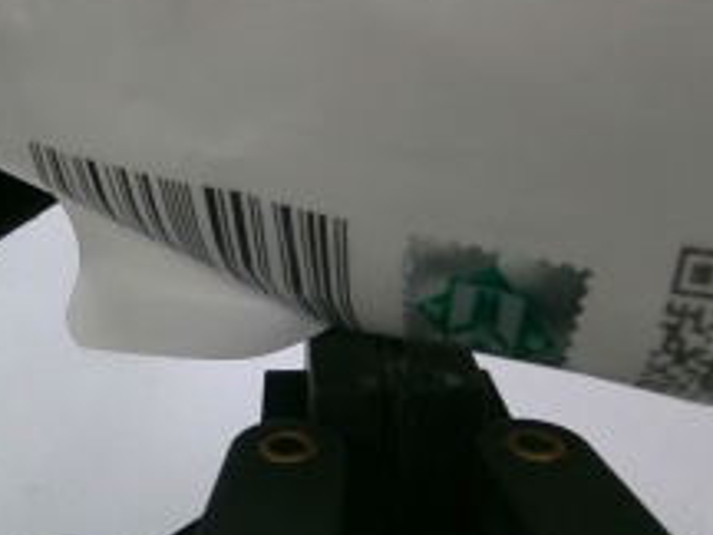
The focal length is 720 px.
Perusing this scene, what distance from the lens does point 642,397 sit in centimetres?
20.6

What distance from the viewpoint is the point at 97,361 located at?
276mm

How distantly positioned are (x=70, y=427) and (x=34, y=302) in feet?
0.32

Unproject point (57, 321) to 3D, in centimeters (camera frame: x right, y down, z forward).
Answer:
(-13.1, 2.4, 30.6)

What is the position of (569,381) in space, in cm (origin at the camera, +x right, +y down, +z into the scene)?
(6.3, 3.4, 21.7)

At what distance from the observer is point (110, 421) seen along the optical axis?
0.25 meters

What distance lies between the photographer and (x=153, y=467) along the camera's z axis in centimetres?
22.4

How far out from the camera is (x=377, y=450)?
0.266 feet

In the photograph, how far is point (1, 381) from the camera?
279mm

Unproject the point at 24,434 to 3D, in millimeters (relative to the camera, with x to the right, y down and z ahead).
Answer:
(-120, 60, 250)

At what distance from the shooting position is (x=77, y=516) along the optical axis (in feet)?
0.70

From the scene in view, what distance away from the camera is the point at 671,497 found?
180mm

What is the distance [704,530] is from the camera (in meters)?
0.17
